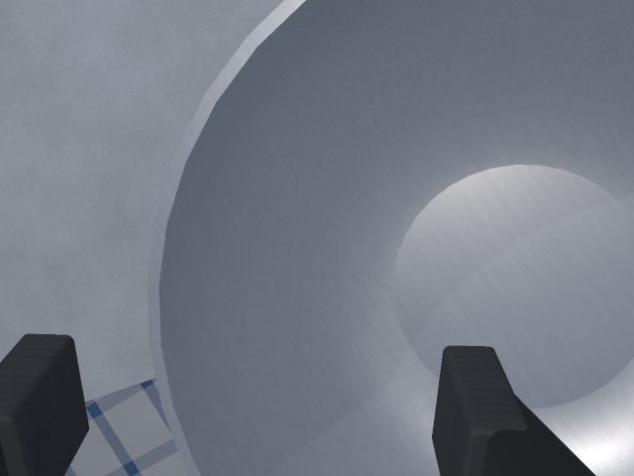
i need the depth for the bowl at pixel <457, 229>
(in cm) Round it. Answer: About 16 centimeters.
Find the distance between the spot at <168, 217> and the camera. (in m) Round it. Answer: I'd say 0.13 meters.
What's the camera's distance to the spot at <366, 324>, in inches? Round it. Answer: The camera is 7 inches from the spot at <366, 324>.
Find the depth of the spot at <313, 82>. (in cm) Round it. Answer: 14 centimeters from the camera.
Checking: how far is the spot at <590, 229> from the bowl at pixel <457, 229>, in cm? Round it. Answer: Roughly 3 centimeters in a straight line.
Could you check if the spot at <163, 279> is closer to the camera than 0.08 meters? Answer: nope
